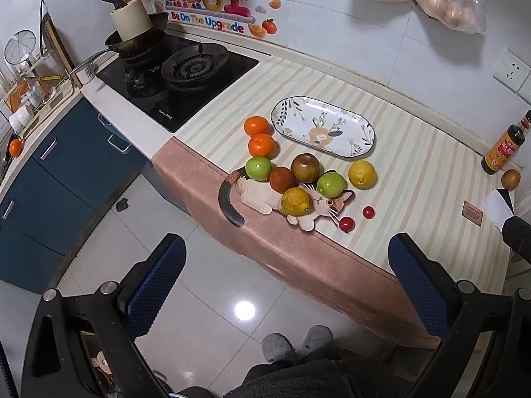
To move the gas hob located at (x=181, y=79) to the centre of the picture, should it be slid right or left?
a: right b: left
a: right
Does the floral oval plate located at (x=349, y=147) come before or after the image centre in a right-to-left scan?
a: after b: before
b: before
